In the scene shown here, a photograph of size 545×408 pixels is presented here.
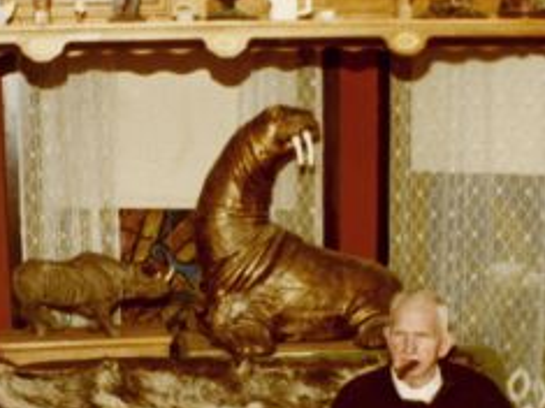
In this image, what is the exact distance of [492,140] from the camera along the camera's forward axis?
4246 mm

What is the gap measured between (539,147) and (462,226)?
1.32 feet

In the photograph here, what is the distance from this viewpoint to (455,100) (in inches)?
168

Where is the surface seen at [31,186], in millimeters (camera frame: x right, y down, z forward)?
(-891, -64, 4125)

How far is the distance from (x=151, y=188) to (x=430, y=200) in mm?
1061

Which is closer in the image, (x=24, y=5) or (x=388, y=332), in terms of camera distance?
(x=388, y=332)

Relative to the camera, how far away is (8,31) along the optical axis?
11.9 ft

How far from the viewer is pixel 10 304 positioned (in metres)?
4.17

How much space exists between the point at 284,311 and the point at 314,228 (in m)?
0.57

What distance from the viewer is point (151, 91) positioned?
4143 mm

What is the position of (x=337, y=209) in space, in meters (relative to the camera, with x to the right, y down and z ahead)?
(0.24, 0.02, 4.31)

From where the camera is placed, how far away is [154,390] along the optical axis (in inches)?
141

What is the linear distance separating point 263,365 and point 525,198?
4.07 ft

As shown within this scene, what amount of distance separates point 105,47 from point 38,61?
34 cm

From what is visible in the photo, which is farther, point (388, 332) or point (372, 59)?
point (372, 59)

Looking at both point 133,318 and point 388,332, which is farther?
point 133,318

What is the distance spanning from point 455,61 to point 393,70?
23 centimetres

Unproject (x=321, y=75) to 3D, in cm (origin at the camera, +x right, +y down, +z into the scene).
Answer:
(18, -48, 426)

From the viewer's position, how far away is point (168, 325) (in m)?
3.91

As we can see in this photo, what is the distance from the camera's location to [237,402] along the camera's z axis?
359cm

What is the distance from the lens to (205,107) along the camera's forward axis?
13.7 feet
